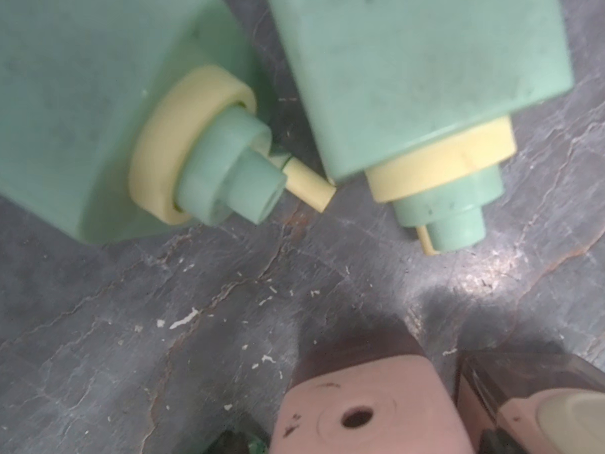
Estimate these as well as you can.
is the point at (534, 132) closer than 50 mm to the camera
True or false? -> False
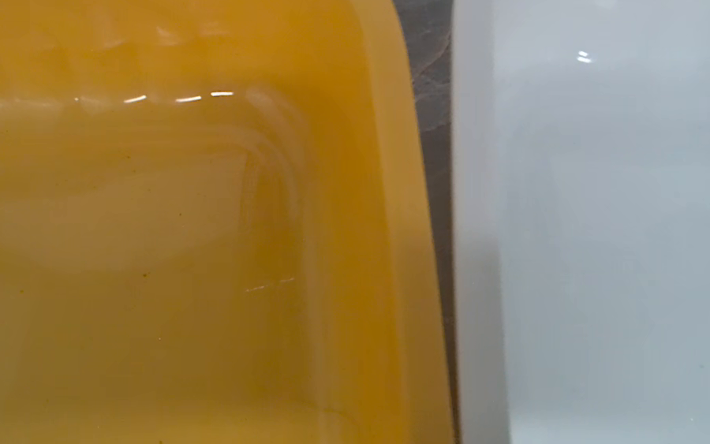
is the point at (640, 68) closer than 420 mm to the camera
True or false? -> True
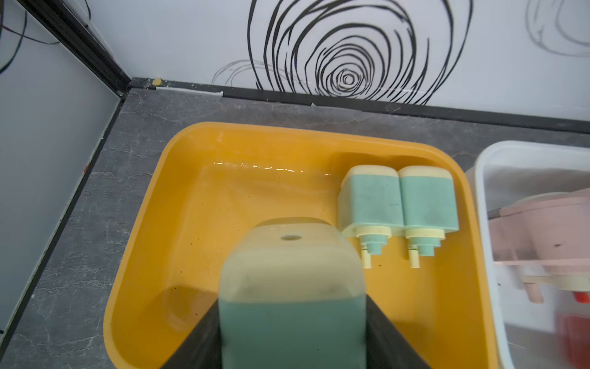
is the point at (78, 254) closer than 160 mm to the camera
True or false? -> False
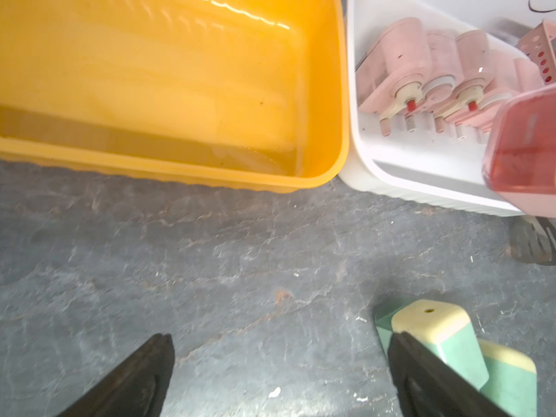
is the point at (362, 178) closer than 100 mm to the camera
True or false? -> False
